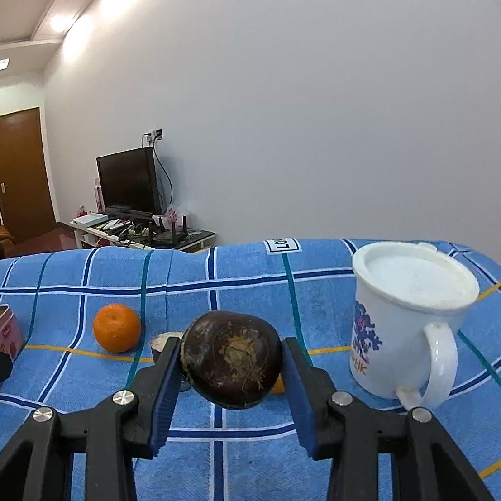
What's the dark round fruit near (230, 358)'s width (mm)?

Side to side, the width of the dark round fruit near (230, 358) is about 41 mm.

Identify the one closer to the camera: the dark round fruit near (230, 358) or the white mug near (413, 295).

The nearer to the camera, of the dark round fruit near (230, 358) and the white mug near (413, 295), is the dark round fruit.

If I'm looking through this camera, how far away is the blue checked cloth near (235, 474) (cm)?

The blue checked cloth near (235, 474) sits 13.8 cm from the camera.

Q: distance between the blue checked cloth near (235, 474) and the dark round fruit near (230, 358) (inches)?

The blue checked cloth near (235, 474) and the dark round fruit near (230, 358) are 3.8 in apart.

